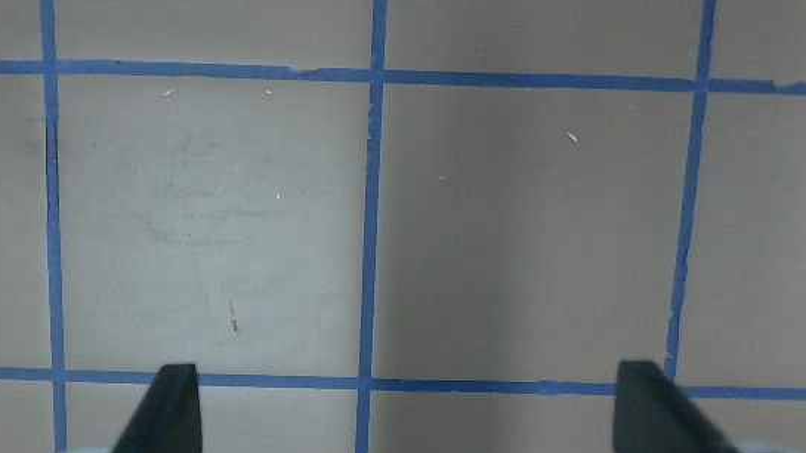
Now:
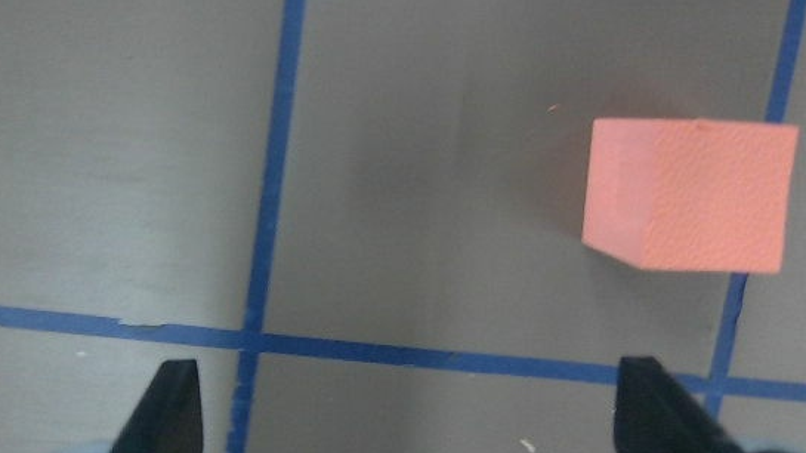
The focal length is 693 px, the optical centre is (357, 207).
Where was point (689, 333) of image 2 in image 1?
[680, 49]
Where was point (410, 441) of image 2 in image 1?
[490, 140]
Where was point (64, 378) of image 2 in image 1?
[257, 110]
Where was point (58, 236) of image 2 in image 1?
[247, 12]
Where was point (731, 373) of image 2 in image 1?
[711, 75]
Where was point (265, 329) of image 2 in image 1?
[386, 66]
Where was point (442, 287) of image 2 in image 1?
[504, 28]
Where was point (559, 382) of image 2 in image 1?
[590, 90]
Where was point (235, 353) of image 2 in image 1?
[367, 85]
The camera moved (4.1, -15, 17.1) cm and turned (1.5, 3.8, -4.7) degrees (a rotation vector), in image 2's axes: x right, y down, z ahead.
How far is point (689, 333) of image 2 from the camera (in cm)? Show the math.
In image 1: (680, 49)
Lens distortion: small
With the camera's turn undone = (680, 49) rotated by (-1.5, -3.8, 4.7) degrees = (635, 96)
Parallax in y = 96 − 333 = -237 px
Pixels from centre = 96 − 207 = -111 px
Depth = (focal length × move down − pixels from centre × move ahead) ÷ parallax = (693 × (-15) − (-111) × 17.1) ÷ (-237) = (-10395 − (-1898.1)) ÷ (-237) = -8496.9 ÷ (-237) = 35.9 cm
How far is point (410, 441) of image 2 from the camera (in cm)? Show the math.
In image 1: (490, 140)
Lens distortion: small
With the camera's turn undone = (490, 140) rotated by (-1.5, -3.8, 4.7) degrees = (447, 168)
Parallax in y = 168 − 441 = -273 px
Pixels from centre = 168 − 207 = -39 px
Depth = (focal length × move down − pixels from centre × move ahead) ÷ parallax = (693 × (-15) − (-39) × 17.1) ÷ (-273) = (-10395 − (-666.9)) ÷ (-273) = -9728.1 ÷ (-273) = 35.6 cm
